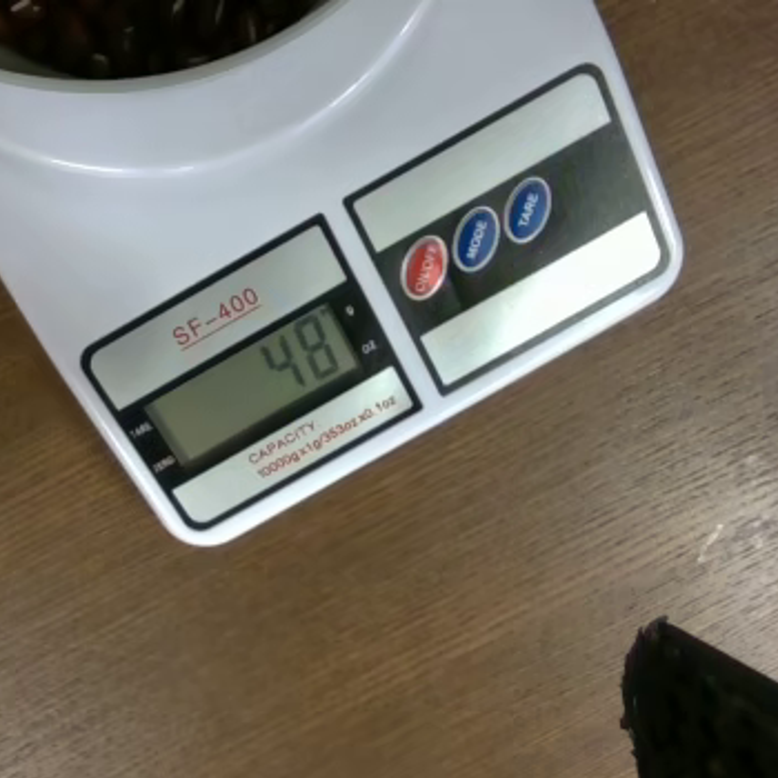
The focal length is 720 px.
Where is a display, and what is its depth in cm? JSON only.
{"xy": [296, 358], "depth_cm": 18.0}
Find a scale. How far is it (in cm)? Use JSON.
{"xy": [316, 230], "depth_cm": 17.2}
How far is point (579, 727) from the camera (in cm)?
22.2
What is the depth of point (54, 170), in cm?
15.9
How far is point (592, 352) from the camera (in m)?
0.203
